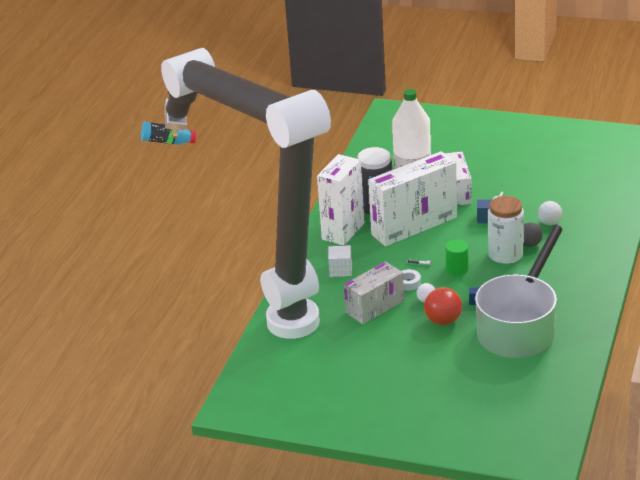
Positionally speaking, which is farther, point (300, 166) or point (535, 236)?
point (535, 236)

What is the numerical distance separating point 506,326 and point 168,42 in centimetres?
343.2

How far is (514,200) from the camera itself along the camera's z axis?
3620 mm

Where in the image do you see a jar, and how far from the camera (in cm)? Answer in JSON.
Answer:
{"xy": [505, 230], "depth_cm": 360.3}

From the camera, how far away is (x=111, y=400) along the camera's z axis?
4661 mm

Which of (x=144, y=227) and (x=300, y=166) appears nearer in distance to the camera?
(x=300, y=166)

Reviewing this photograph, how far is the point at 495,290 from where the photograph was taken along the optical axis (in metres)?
3.477

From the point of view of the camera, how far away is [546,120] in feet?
13.682

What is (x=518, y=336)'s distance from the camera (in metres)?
3.351

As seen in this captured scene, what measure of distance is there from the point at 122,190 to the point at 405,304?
222.9 cm

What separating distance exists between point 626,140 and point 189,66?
1187 millimetres

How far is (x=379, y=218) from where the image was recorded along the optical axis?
372.5 cm

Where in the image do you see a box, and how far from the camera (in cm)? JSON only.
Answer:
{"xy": [374, 292], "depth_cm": 349.2}

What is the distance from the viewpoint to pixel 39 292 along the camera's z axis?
16.804ft

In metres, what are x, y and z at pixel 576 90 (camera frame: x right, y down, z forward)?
(0.951, -0.555, 5.955)

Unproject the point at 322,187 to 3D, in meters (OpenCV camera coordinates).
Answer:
(0.006, -0.121, 3.698)

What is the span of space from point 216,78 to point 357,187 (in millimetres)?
502

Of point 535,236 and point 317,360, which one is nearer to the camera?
point 317,360

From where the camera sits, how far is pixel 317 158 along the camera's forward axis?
5.679 metres
